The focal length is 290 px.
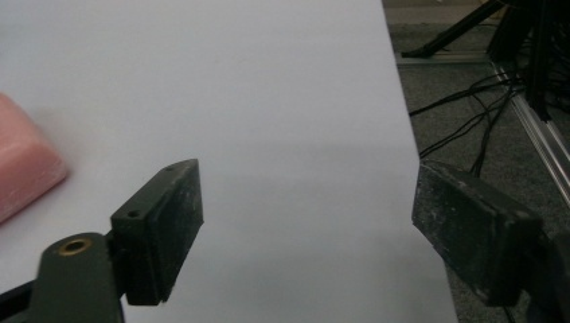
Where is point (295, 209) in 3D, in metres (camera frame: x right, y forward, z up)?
(0.005, 0.129, -0.021)

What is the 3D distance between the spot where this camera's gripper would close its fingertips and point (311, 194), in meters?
0.022

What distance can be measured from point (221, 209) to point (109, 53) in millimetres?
189

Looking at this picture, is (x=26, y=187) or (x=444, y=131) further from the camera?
(x=444, y=131)

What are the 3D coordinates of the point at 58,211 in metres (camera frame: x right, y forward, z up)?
(-0.110, 0.141, -0.025)

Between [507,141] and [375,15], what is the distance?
904 millimetres

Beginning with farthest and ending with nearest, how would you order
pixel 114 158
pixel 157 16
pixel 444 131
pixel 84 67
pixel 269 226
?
pixel 444 131
pixel 157 16
pixel 84 67
pixel 114 158
pixel 269 226

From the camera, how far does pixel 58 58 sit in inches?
9.62

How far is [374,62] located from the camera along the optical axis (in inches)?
7.20

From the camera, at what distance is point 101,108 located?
0.189 metres

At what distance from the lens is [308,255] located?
0.381 ft

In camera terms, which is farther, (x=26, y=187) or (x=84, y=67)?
(x=84, y=67)

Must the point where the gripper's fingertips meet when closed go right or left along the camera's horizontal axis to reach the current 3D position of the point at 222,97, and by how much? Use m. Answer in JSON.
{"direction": "left", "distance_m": 0.047}

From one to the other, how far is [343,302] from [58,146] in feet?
0.587

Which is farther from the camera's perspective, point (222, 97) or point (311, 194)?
point (222, 97)

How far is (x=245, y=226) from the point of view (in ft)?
0.414

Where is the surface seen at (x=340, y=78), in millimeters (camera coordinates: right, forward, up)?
(34, 177, 50)

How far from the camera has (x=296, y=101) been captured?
0.550 ft

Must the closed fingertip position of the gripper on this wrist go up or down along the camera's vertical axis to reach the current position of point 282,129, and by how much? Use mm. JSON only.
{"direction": "up", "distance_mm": 23}

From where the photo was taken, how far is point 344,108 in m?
0.162

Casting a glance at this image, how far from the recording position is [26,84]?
0.736ft

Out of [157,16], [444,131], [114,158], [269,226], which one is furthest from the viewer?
[444,131]

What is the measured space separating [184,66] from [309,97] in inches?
3.80

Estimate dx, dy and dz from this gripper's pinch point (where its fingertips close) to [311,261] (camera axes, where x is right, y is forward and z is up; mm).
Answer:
(2, 2, -33)

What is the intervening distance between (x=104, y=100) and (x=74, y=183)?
69 millimetres

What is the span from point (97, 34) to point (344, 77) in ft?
0.760

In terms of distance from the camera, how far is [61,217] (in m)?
0.139
